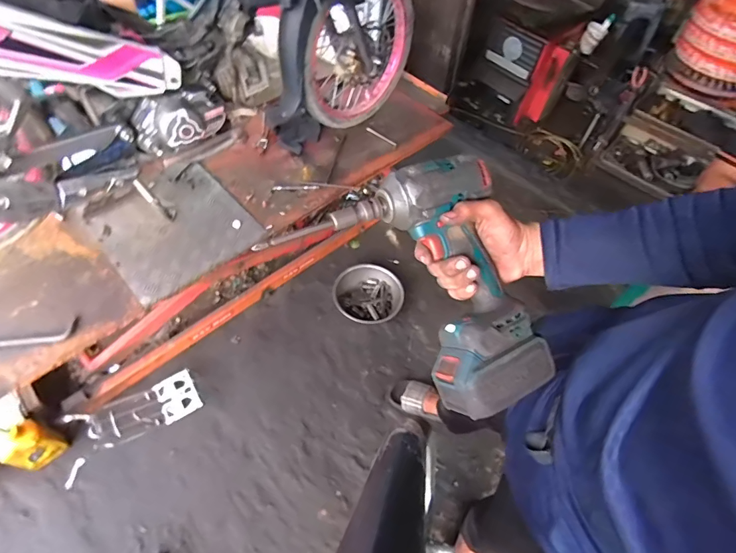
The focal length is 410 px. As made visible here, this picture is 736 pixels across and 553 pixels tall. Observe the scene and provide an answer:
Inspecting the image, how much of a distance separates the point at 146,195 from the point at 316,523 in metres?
1.072

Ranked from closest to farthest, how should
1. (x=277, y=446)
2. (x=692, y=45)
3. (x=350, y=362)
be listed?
(x=277, y=446), (x=350, y=362), (x=692, y=45)

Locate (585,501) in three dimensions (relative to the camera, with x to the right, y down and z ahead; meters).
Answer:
(0.190, 0.197, 0.355)

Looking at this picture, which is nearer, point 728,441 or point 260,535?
point 728,441

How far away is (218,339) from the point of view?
146.0 centimetres

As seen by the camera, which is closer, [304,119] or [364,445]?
[364,445]

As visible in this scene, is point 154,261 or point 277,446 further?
point 277,446

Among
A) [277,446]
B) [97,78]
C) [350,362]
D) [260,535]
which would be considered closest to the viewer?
[97,78]

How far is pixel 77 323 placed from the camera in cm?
104.2

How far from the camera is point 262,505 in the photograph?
3.958 ft

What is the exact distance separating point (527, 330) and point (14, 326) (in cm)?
121.9

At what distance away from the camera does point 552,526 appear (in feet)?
1.437

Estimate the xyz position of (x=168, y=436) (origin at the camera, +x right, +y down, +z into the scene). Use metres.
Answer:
(-0.622, 0.497, 1.266)

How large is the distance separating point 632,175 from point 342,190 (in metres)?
1.709

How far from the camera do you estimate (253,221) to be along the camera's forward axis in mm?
1269

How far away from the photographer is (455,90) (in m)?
2.652

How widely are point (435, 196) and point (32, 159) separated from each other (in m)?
0.952

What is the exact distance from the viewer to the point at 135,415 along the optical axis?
127.9 centimetres

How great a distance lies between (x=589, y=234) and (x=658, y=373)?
165 millimetres

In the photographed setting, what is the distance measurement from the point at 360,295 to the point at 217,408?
64.0cm

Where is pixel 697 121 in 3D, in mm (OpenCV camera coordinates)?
(1645, -775, 2030)

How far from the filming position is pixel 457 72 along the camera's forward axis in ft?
7.565

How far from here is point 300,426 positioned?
1337mm
